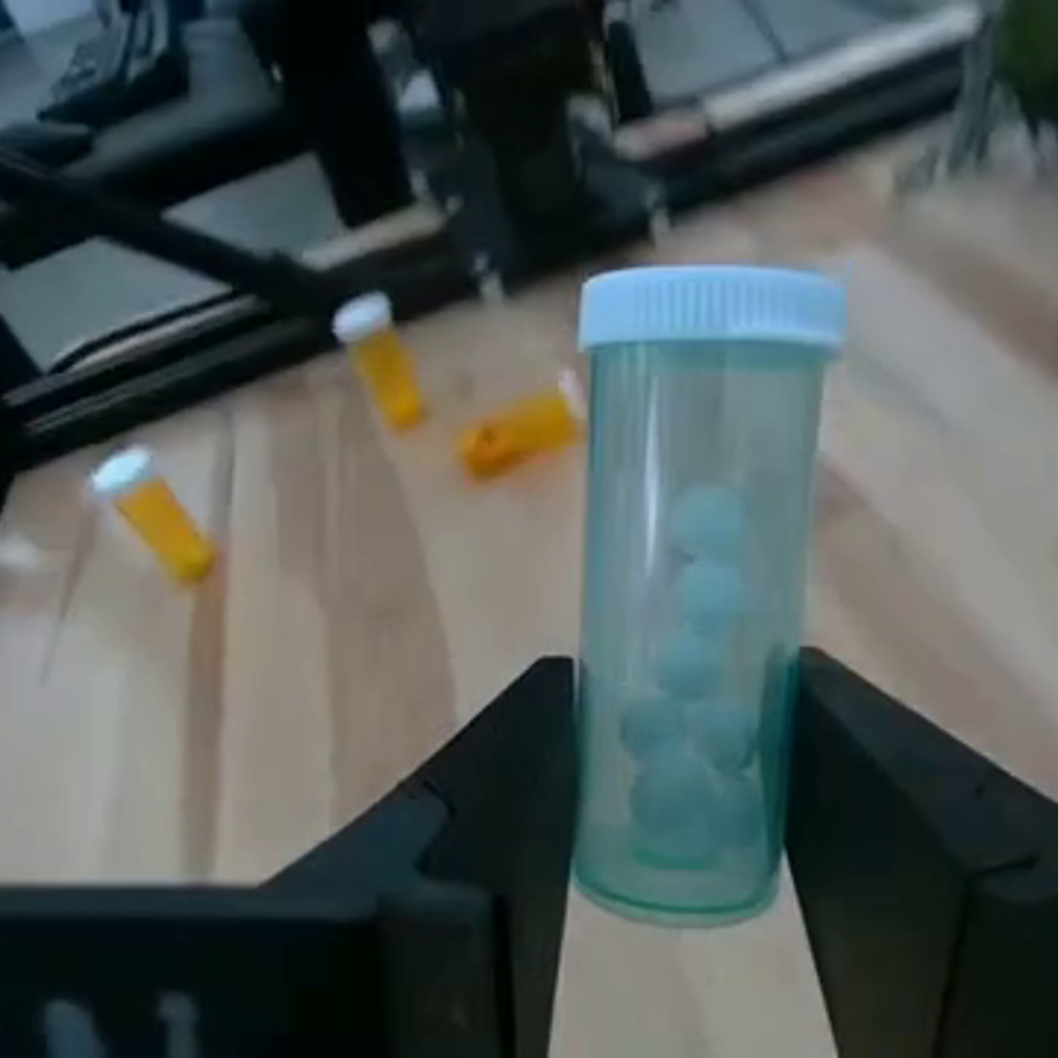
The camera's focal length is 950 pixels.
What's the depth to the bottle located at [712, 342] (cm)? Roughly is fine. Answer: Approximately 9 centimetres.
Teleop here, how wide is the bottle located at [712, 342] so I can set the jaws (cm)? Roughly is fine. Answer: Best guess: 2 centimetres.
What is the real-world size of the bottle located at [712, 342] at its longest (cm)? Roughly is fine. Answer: That's around 6 centimetres.
